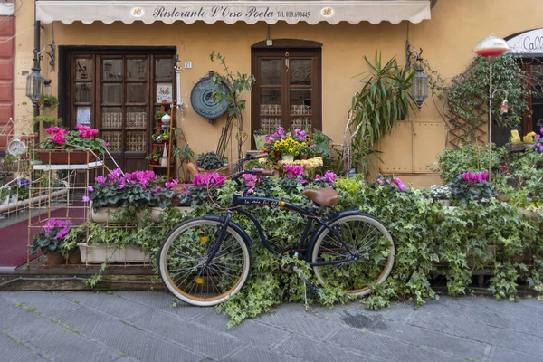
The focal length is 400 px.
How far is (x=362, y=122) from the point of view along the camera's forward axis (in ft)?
21.3

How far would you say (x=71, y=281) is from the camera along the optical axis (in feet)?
11.7

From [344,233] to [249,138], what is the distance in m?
3.90

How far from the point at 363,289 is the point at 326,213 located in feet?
2.46

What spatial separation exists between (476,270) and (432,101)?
4.13 meters

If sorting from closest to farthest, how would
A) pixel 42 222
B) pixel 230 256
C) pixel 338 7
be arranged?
pixel 230 256 → pixel 42 222 → pixel 338 7

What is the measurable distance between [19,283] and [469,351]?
12.2ft

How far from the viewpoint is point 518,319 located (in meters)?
3.06

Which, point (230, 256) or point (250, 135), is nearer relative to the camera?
point (230, 256)

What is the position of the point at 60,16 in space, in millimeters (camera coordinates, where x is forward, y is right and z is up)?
(6156, -3287, 2555)

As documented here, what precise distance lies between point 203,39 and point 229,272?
4.85 metres

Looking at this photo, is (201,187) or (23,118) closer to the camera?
(201,187)

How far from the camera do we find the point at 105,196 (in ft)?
12.0

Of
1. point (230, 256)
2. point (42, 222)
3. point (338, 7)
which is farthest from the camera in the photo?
point (338, 7)

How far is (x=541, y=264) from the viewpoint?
3.54m

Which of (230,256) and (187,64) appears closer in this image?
(230,256)

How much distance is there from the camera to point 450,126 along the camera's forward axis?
6.91m

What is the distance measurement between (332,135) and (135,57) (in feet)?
12.5

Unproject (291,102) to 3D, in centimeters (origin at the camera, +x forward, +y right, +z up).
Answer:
(713, 37, 141)

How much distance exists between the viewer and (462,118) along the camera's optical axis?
680 centimetres

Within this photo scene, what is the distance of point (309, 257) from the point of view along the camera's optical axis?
3342 mm

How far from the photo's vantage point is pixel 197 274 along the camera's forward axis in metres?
3.42

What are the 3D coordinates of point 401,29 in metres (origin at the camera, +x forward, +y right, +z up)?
(6.91, 2.27, 2.65)
